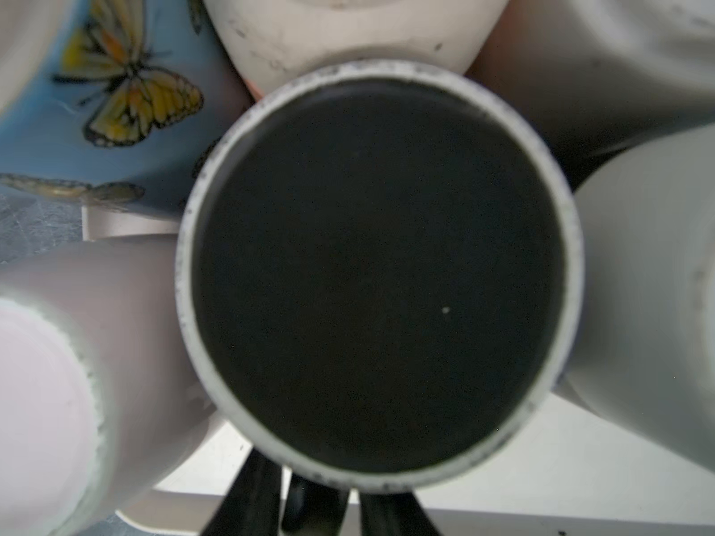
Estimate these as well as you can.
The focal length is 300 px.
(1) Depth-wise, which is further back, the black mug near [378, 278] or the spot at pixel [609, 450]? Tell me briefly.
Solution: The spot at pixel [609, 450], by depth.
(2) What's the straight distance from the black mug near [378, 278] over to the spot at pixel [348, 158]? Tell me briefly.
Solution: Roughly 0.023 meters in a straight line.
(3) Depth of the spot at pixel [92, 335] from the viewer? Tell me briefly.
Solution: Its depth is about 0.053 meters.
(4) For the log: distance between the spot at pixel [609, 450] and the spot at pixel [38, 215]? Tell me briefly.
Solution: About 0.325 meters apart.
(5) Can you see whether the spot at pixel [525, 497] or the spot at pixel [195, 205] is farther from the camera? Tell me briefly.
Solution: The spot at pixel [525, 497].
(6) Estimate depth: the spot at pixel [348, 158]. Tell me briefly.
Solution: It's roughly 0.059 meters from the lens.
